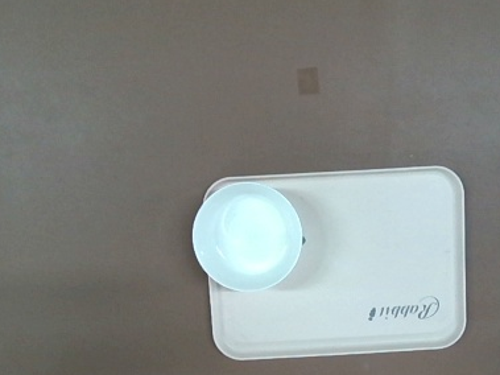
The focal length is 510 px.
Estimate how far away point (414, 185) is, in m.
0.603
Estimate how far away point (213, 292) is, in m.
0.618
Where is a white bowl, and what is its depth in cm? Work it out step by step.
Location: (247, 227)
Opposite edges: (193, 237), (302, 237)
Apparent span = 302 - 193 = 109 px
True span ≈ 12.1 cm
Depth = focal length · true span / apparent span = 510 · 12.1 / 109 = 56.6 cm
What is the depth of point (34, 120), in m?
0.594
